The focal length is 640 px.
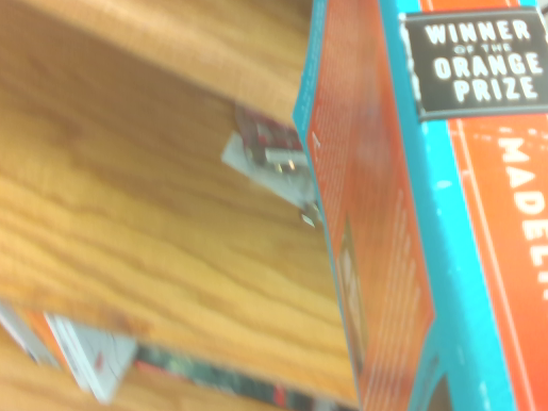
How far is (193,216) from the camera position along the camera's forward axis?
0.684 meters

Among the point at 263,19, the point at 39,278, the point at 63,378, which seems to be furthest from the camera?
the point at 63,378

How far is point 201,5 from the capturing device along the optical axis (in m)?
0.359

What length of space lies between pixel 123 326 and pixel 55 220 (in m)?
0.122

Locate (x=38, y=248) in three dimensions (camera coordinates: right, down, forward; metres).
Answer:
(-0.215, 0.039, 0.594)

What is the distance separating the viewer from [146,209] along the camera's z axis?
66.9 centimetres

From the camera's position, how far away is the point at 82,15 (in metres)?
0.324

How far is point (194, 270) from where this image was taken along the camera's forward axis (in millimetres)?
650

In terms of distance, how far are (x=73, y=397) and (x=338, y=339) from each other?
1.418 feet

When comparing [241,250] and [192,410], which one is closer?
[241,250]

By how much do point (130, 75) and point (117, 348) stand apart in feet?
1.257

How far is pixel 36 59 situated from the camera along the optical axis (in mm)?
697

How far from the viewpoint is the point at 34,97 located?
0.673 m

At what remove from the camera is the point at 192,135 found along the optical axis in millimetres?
741

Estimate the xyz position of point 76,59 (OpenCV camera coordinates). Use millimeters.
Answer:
(-220, -163, 720)

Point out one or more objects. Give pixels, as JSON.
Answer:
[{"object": "small packet", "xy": [269, 150]}]

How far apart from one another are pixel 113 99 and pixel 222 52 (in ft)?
1.314

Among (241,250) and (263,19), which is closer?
(263,19)
